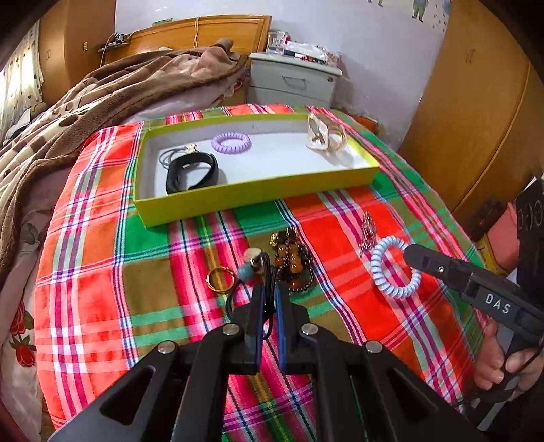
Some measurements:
Tell me the distance between the camera and the point at (412, 181). Use cm. -> Along the camera's viewing axis, the point at (412, 181) is 29.0 centimetres out.
how far away is the point at (275, 362) from the point at (186, 340)
Use cm. -> Taking depth into account, the point at (186, 340) and the point at (275, 362) are 6.2 centimetres apart.
For this image, determine the depth of the point at (186, 340). Use cm. -> Seen from the camera, the point at (186, 340) lies at a depth of 12.2 centimetres.
How far from the camera would you say the point at (154, 322) is in cm? -> Judging by eye, the point at (154, 322) is 12.4 centimetres from the camera.
depth of the point at (397, 145)
Use cm. -> Judging by eye, the point at (397, 145) is 118.2 centimetres from the camera.
